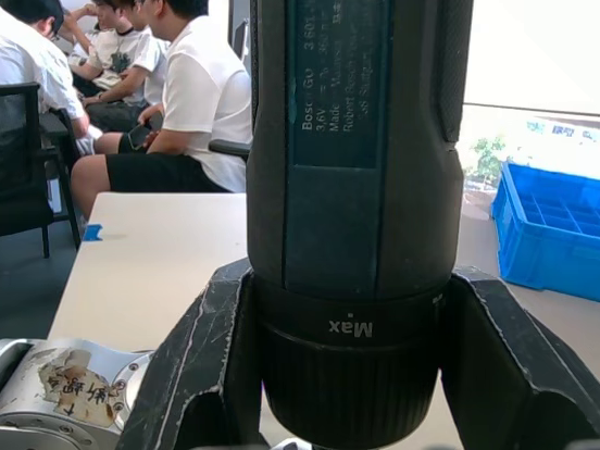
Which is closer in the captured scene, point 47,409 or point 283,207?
point 283,207

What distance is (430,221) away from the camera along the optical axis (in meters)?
0.067

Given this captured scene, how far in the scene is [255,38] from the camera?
6.6cm

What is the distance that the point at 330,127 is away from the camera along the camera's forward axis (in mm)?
63

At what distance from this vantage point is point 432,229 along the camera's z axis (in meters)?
0.068

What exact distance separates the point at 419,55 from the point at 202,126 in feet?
4.420

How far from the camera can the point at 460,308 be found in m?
0.075

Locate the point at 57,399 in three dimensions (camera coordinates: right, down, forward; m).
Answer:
(-0.120, 0.086, 0.214)

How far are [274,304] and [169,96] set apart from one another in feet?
4.563

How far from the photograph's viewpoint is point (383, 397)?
0.252 ft

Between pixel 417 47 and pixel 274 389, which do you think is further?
pixel 274 389

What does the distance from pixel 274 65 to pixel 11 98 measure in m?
1.347

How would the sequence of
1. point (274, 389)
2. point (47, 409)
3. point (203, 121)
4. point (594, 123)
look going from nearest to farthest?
1. point (274, 389)
2. point (47, 409)
3. point (594, 123)
4. point (203, 121)

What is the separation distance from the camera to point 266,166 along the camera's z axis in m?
0.068

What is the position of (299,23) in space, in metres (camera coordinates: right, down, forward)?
(0.000, -0.029, 0.061)

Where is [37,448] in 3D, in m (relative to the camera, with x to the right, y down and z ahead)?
(-0.126, 0.108, 0.209)

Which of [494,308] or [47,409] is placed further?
[47,409]

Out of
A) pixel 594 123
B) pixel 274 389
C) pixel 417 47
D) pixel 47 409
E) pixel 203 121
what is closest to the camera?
pixel 417 47

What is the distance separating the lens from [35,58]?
1.407 m

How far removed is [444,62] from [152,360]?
6.2cm

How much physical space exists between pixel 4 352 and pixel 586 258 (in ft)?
1.753

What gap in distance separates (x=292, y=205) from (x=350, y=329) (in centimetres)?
2.2

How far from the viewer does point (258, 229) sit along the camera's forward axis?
73 mm
